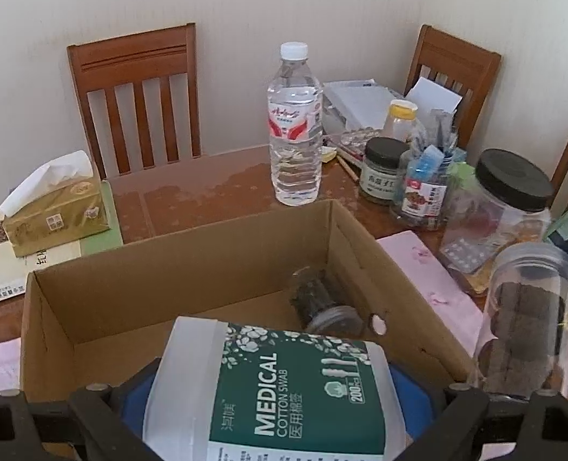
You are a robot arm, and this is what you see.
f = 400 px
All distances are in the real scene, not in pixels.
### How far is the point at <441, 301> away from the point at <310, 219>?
~18.0 centimetres

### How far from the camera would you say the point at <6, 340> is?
~35.6 centimetres

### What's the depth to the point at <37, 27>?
~90.1 centimetres

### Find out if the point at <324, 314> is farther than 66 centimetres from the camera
no

